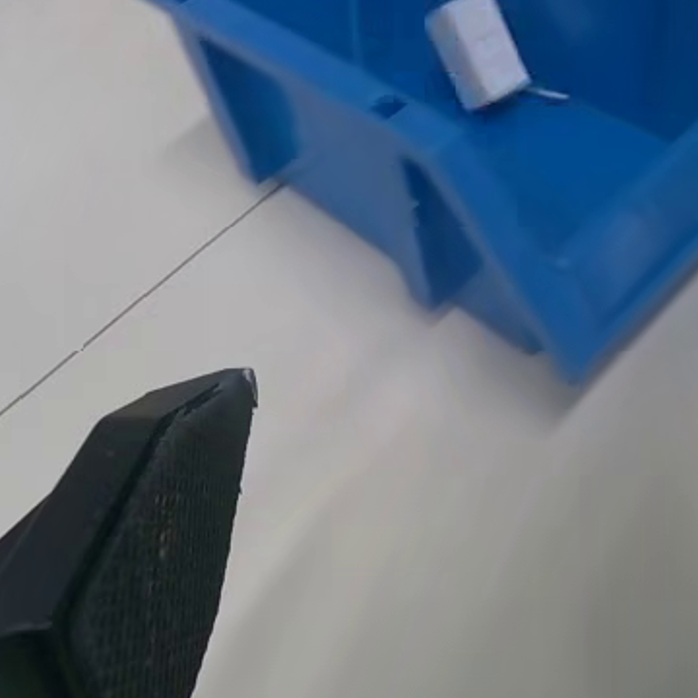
Query: Can I get the width of the small white block at (470,37)?
[A] 4.7 cm
[B] 2.5 cm
Result: B
Query: What's the range from the camera to the small white block at (470,37)?
[A] 27.2 cm
[B] 112.3 cm
[C] 55.2 cm
Result: A
Query: What's the depth to the bin at (470,208)?
[A] 67.3 cm
[B] 17.1 cm
[C] 33.9 cm
[D] 133.7 cm
Result: B
